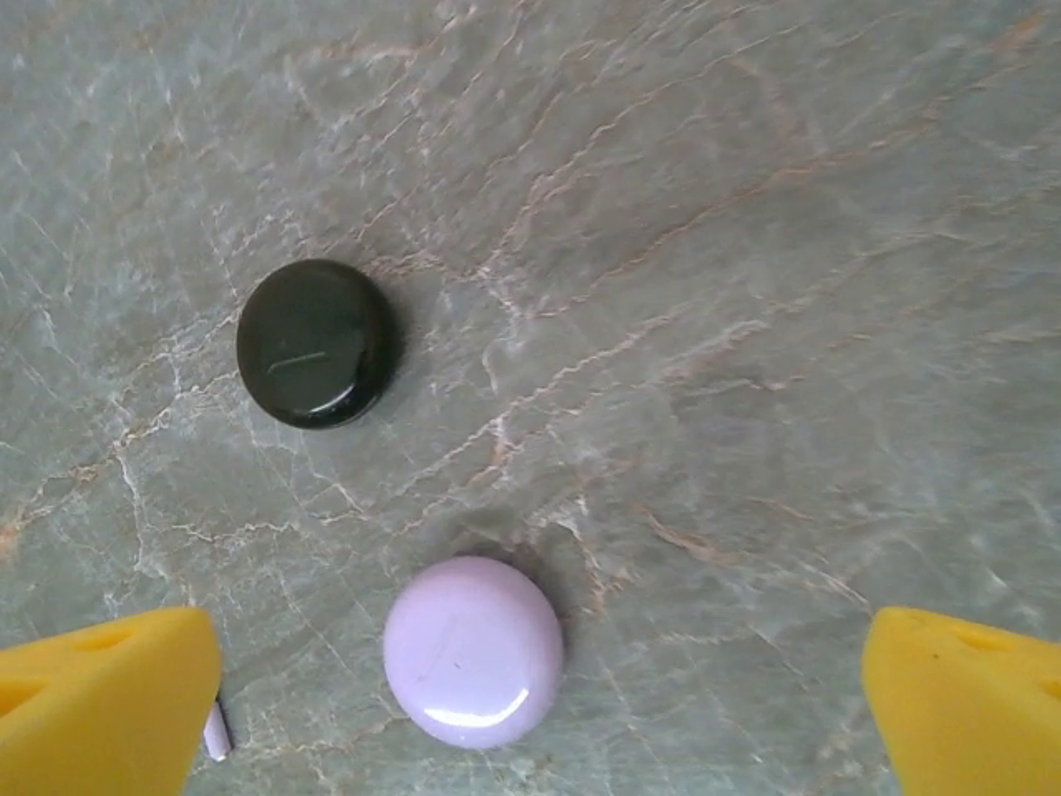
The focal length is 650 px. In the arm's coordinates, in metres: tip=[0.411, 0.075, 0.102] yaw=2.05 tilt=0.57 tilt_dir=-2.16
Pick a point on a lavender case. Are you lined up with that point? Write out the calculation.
Lavender case: at (474, 652)
Spot straight below the gripper: (633, 534)
Gap right in the picture: about -0.037 m
Gap up in the picture: about -0.028 m
Picture right, in the arm's axes = (cos(yaw), sin(yaw)) = (cos(2.05), sin(2.05)) = (-0.461, 0.887)
Picture up, in the arm's axes = (-sin(yaw), cos(yaw)) = (-0.887, -0.461)
Move = gap right * picture right + gap up * picture up = -0.037 * (-0.461, 0.887) + (-0.028) * (-0.887, -0.461) = (0.042, -0.020) m
New position = tip + move = (0.411, 0.075) + (0.042, -0.020) = (0.453, 0.055) m
Distance to move = sqrt(0.042^2 + (-0.020)^2) = 0.047 m
Lined up (within 0.02 m)? 0.047 >= 0.02, so no
